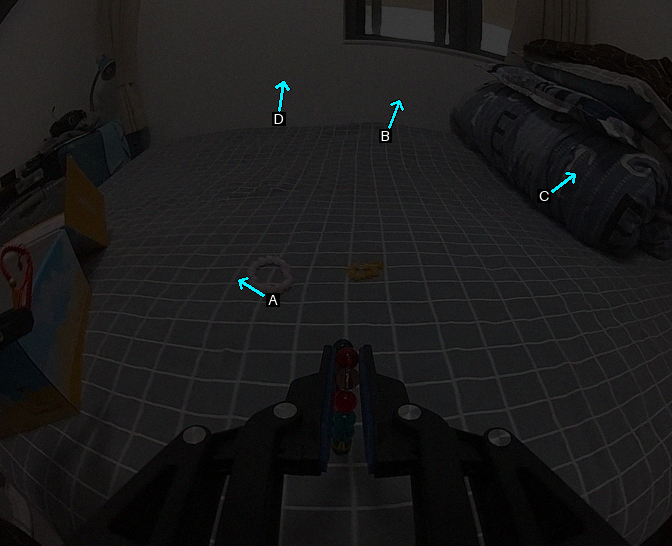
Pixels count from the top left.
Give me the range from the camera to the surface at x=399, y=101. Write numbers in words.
one hundred four centimetres

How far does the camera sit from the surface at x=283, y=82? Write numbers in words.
one hundred two centimetres

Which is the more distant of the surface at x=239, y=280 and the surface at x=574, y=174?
the surface at x=574, y=174

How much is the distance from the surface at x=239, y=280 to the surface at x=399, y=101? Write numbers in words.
one hundred six centimetres

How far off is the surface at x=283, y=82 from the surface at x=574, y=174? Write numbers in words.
one hundred nine centimetres

